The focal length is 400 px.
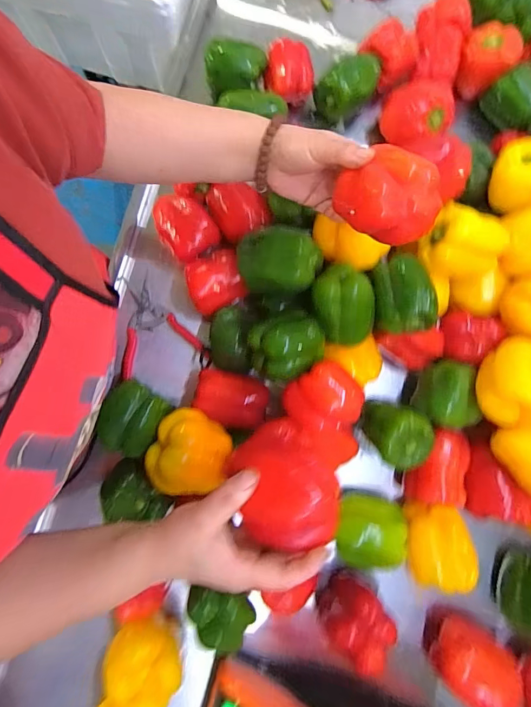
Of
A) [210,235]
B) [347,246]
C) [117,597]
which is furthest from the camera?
[210,235]

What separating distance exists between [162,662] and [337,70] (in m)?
0.81

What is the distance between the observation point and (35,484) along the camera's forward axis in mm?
287

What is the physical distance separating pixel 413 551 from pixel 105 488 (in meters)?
0.38

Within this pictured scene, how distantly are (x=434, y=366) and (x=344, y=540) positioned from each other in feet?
0.81

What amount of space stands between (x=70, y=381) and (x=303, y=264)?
282 millimetres

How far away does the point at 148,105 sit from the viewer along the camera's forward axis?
0.36 m

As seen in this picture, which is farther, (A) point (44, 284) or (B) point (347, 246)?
(B) point (347, 246)

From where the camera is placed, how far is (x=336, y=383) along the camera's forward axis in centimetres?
45.0

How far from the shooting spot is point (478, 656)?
1.714 feet

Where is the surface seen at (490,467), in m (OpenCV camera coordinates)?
(0.284, 0.141, 0.550)

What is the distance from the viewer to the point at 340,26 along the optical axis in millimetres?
686

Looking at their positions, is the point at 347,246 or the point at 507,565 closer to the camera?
the point at 347,246

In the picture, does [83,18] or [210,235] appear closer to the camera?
[210,235]

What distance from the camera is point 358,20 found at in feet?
2.20

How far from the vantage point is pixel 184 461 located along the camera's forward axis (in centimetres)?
44.2

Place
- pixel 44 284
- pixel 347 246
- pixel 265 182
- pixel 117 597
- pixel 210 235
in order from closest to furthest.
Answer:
pixel 44 284, pixel 117 597, pixel 265 182, pixel 347 246, pixel 210 235

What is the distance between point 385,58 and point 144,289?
0.51 meters

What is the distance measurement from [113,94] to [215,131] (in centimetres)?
10.6

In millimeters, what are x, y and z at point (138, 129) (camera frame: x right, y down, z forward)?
(-129, -227, 369)

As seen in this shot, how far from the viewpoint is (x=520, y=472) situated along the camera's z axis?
0.52 m

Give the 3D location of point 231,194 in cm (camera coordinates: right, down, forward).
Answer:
(-4.9, -22.6, 53.5)

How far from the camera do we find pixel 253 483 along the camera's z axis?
328 millimetres
